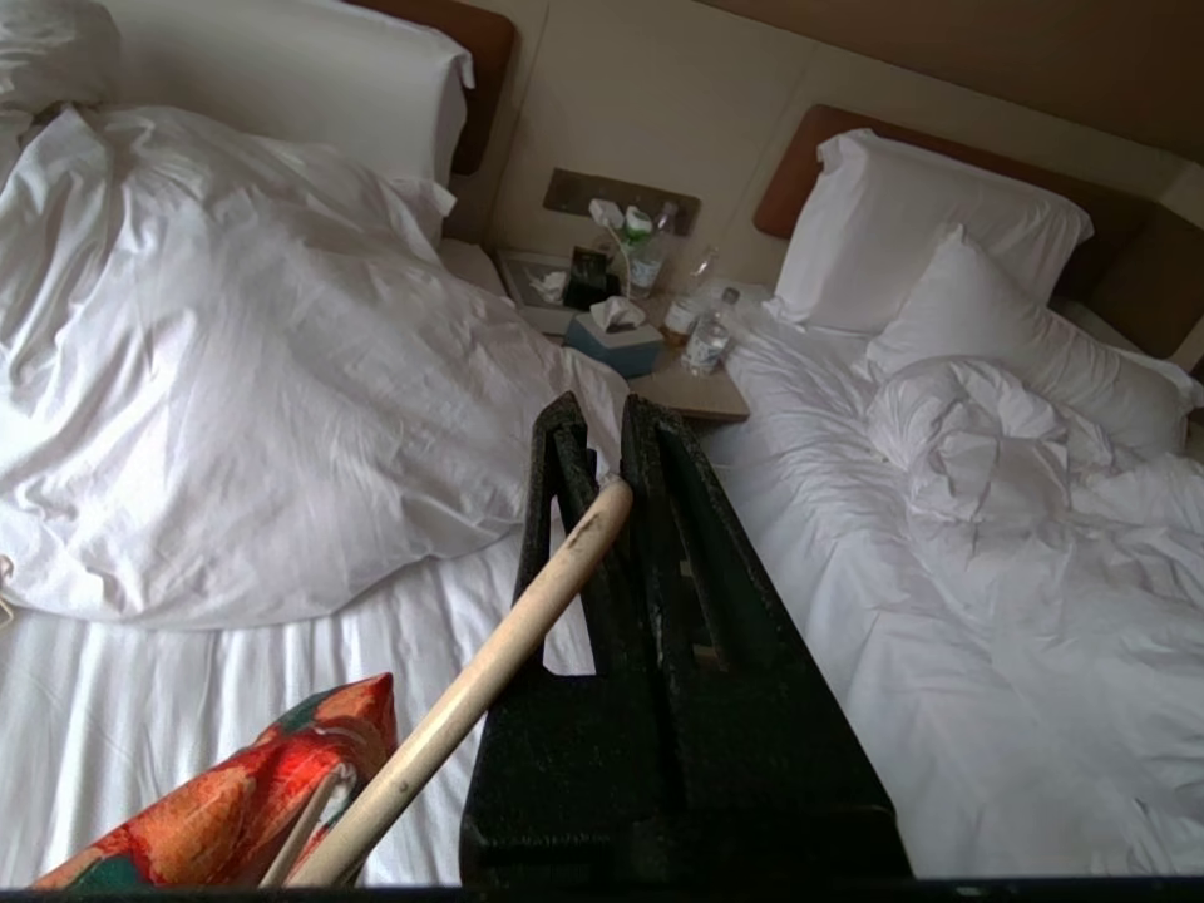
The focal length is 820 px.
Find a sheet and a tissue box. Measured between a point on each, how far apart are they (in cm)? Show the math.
Sheet: pixel (1003, 810), depth ≈ 102.3 cm
Tissue box: pixel (625, 349), depth ≈ 151.2 cm
Offset across the image ≈ 77.9 cm
Depth offset = 151.2 - 102.3 = 48.9 cm
Total distance = √(offset across the image² + depth offset²) = √(77.9² + 48.9²) = 92.0 cm
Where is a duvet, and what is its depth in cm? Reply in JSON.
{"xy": [1131, 581], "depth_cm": 107.3}
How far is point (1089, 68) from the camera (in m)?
1.782
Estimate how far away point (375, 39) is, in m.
1.223
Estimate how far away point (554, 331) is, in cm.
154.6
